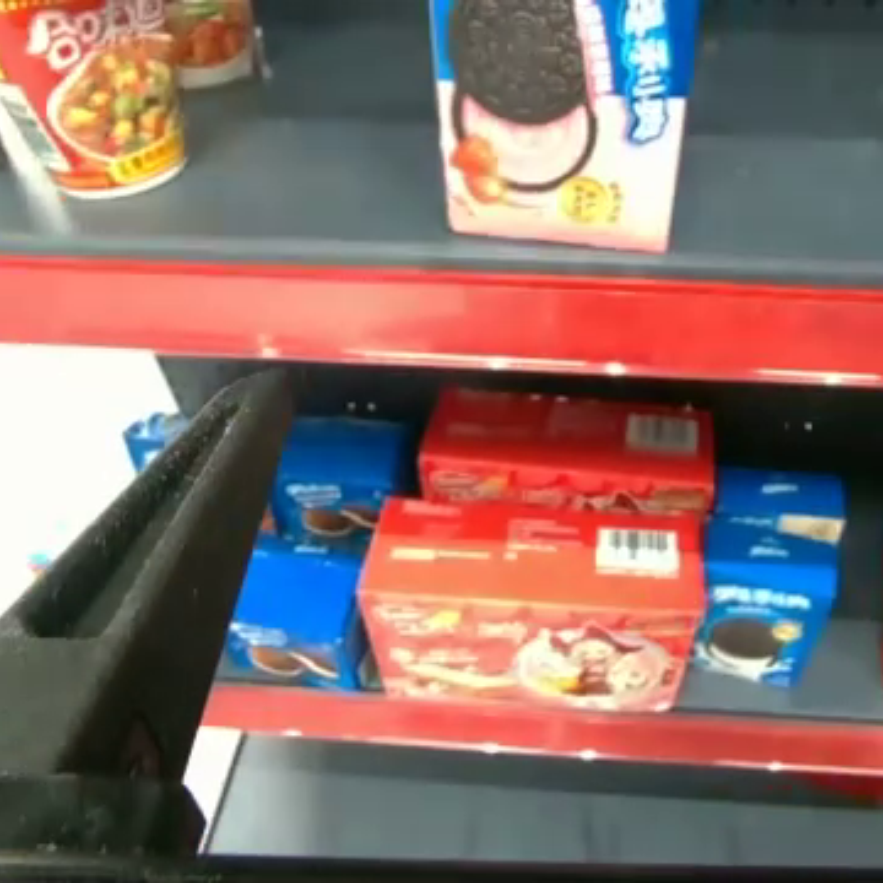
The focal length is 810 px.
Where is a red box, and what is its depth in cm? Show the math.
Position in the image: (533, 604)
Edges: (361, 594), (699, 616)
Apparent size = √((699 - 361)² + (616 - 594)²) = 339 px
True size ≈ 23.6 cm
Depth = focal length × true size / apparent size = 810 × 23.6 / 339 = 56.4 cm
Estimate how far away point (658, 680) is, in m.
0.60
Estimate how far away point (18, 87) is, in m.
0.35
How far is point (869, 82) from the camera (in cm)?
47.3
